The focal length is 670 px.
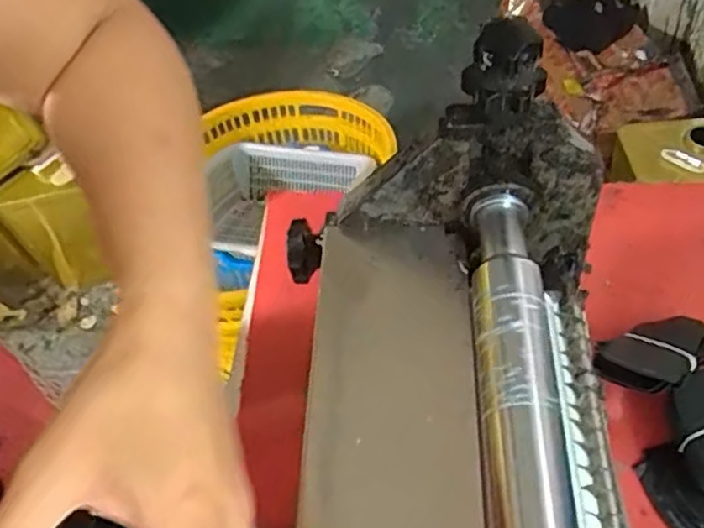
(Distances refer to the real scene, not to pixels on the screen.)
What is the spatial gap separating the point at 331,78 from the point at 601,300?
5.376 ft

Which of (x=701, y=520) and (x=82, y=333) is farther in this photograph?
(x=82, y=333)

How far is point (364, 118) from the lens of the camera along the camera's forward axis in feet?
4.82

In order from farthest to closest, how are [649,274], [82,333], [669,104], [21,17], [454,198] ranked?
[82,333] → [669,104] → [649,274] → [454,198] → [21,17]

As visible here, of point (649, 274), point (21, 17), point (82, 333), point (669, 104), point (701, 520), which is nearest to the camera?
point (21, 17)

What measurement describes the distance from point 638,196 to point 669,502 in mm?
319

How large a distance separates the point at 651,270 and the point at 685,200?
0.09 m

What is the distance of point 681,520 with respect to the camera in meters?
0.50

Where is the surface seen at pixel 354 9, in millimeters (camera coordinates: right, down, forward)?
(15, -880, 2295)

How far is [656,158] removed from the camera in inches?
52.91

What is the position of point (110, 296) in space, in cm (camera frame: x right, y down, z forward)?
(-57.8, 7.8, 170.2)

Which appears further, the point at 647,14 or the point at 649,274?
the point at 647,14

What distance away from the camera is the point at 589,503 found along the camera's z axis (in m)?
0.38

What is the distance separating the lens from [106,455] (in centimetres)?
24.1

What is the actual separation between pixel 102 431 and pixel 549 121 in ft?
0.94

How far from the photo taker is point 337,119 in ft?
4.98

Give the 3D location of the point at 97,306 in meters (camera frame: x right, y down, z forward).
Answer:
(-0.611, 0.102, 1.707)

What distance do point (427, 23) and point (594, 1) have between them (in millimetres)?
710

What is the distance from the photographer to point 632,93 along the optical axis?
1.48 metres

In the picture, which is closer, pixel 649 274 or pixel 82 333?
pixel 649 274

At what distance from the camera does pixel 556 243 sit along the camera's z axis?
0.47 m

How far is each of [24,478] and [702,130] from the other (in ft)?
4.67

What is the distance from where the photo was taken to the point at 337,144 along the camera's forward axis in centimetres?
154.6
